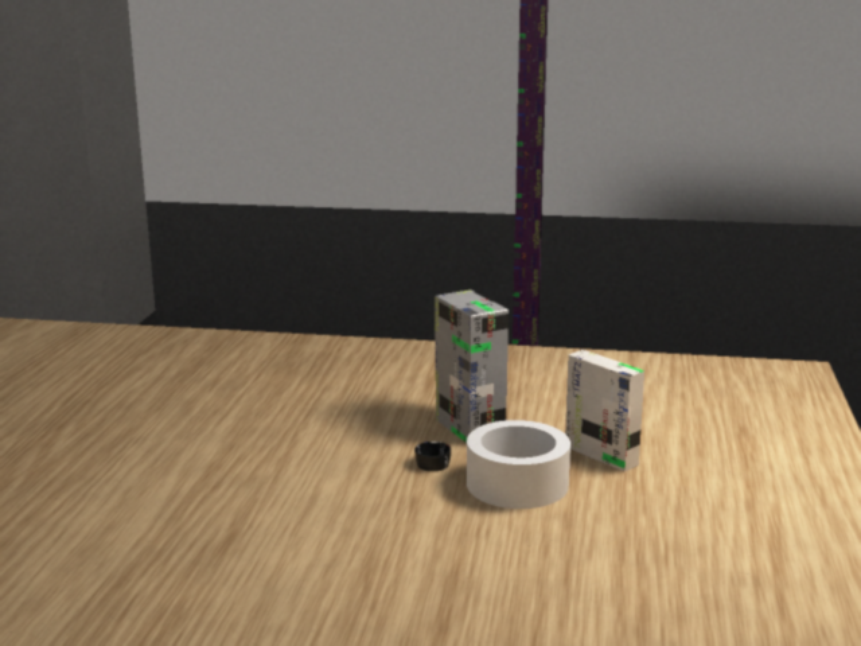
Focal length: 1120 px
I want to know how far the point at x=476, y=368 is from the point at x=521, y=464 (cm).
approximately 15.6 cm
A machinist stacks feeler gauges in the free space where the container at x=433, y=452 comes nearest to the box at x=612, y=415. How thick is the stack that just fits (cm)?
approximately 13.0 cm
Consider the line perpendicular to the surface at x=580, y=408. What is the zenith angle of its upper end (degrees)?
approximately 90°
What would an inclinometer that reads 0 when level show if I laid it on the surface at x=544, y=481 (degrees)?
approximately 90°
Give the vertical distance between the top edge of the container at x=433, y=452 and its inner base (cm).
approximately 1.6 cm
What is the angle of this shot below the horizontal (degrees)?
approximately 19°
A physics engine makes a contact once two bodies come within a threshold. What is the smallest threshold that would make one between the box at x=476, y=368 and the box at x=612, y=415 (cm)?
approximately 6.7 cm
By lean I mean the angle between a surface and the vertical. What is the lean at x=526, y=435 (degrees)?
approximately 0°
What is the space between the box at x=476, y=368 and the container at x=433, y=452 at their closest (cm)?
approximately 4.0 cm
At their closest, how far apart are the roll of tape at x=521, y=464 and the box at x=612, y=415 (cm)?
approximately 5.0 cm
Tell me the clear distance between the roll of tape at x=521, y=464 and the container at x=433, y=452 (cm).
approximately 2.6 cm
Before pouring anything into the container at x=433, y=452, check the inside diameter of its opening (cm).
approximately 3.5 cm
